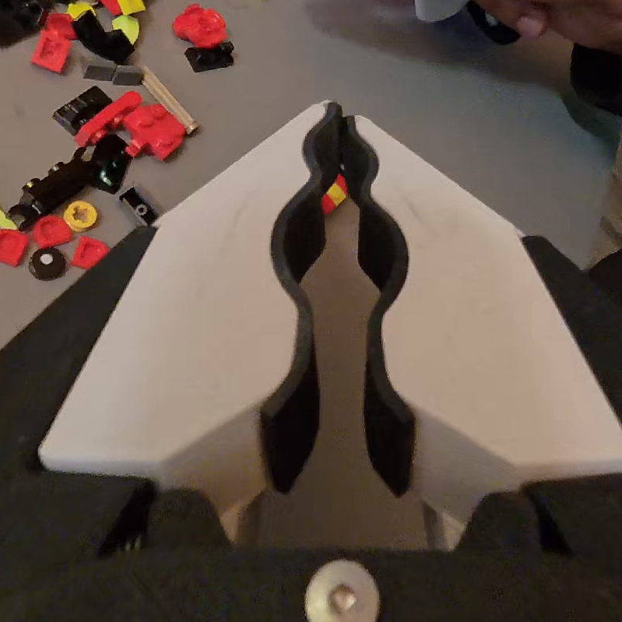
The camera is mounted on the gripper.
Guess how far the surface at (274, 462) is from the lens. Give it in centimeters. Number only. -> 7.7
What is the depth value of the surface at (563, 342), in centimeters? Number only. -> 7.9
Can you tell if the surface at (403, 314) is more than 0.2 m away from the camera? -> nope
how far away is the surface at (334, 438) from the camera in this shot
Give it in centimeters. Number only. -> 19.6
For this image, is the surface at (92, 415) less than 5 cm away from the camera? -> nope
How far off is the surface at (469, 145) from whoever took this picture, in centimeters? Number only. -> 27.8
